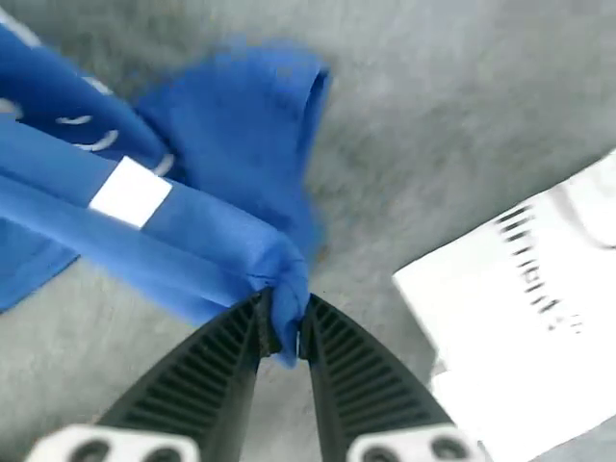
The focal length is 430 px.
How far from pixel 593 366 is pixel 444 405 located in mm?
94

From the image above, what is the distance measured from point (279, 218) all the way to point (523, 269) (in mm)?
143

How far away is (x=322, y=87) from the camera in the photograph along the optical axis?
22.8 centimetres

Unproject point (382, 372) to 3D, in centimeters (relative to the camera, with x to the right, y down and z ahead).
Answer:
(1.4, 3.2, 9.7)

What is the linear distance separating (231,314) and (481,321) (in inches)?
7.21

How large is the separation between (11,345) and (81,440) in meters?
0.235

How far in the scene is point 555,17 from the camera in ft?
0.759

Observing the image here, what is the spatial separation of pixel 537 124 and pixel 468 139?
4.1 centimetres

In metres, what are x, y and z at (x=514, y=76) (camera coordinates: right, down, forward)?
(0.108, -0.085, 0.238)

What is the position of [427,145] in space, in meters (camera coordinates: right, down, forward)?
(0.062, -0.048, 0.245)

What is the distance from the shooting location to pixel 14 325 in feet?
0.826

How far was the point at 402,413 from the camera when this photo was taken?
0.279 feet

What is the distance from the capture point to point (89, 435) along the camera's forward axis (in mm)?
71

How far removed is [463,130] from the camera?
0.244m

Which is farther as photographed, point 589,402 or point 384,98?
point 589,402

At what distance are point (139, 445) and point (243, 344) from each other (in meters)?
0.038

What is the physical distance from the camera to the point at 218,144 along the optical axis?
8.93 inches

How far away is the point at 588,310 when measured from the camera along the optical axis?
10.25 inches

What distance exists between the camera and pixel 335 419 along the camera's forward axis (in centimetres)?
8.6

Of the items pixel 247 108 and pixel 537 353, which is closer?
pixel 247 108
